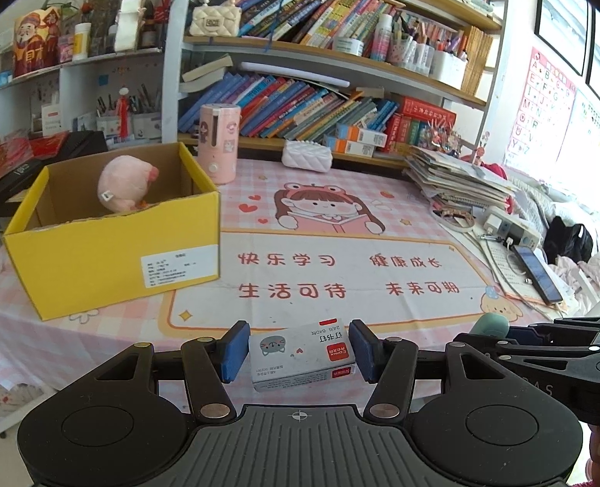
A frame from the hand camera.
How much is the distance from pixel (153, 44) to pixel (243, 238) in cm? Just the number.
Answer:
66.3
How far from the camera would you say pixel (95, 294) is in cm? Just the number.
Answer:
24.9
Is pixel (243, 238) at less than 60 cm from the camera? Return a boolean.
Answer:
True
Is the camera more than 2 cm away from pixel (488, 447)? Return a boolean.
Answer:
True
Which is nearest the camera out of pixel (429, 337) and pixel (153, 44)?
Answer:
pixel (429, 337)
